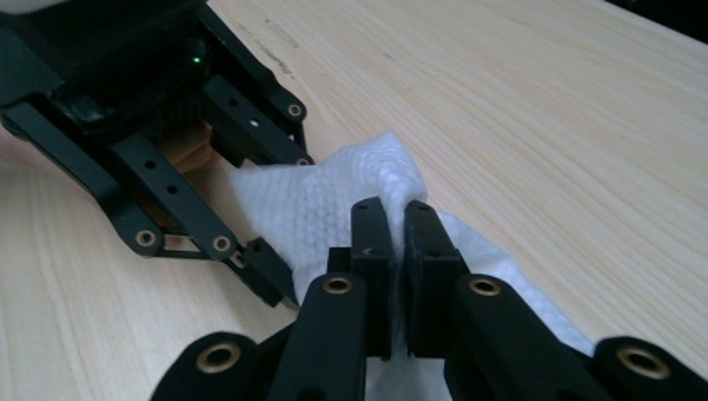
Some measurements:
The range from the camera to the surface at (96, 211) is 0.203 meters.
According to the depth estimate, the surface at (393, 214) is 0.098 meters from the camera.
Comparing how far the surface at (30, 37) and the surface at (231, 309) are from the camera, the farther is the surface at (231, 309).
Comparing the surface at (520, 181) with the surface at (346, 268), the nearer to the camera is the surface at (346, 268).
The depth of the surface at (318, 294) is 0.066 meters.
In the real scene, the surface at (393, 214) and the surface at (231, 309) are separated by 0.112 meters, point to point.
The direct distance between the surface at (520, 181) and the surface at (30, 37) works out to 0.227 meters.
